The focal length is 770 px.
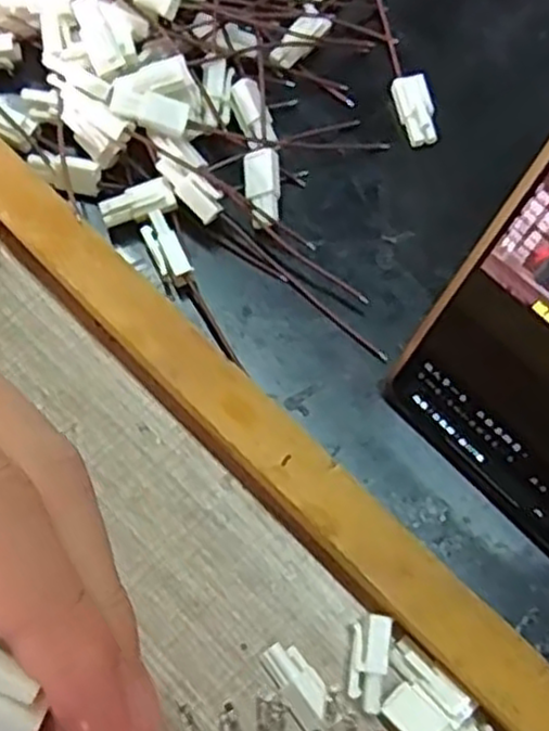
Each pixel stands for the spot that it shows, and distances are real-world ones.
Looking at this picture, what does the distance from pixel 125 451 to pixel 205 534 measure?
0.117 ft

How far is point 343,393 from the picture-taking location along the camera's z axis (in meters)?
0.25

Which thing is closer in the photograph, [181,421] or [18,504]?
[18,504]

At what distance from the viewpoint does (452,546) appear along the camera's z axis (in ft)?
0.76

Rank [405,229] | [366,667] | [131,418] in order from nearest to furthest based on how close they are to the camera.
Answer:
[366,667], [131,418], [405,229]

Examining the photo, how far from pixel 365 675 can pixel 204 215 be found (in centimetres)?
14.9

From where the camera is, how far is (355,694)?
20.8 centimetres

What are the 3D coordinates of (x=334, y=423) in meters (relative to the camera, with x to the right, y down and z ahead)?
(0.018, 0.018, 0.244)

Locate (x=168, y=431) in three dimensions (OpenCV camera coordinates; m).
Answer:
(-0.033, 0.021, 0.238)

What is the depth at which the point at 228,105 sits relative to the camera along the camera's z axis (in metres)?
0.27

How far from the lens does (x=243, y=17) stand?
28.5cm

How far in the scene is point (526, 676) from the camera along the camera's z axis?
0.20 meters

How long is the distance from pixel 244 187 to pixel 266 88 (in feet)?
0.14

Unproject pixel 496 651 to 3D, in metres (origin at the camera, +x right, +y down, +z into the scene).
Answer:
(0.056, 0.074, 0.201)

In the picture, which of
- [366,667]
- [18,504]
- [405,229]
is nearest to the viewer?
[18,504]

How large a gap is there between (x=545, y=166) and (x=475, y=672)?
0.12 meters

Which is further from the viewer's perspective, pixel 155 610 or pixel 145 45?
pixel 145 45

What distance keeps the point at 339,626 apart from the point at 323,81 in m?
0.19

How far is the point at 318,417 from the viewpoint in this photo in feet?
0.80

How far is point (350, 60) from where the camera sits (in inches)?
11.56

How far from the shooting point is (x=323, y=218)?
0.883 feet

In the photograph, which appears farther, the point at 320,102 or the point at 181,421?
the point at 320,102
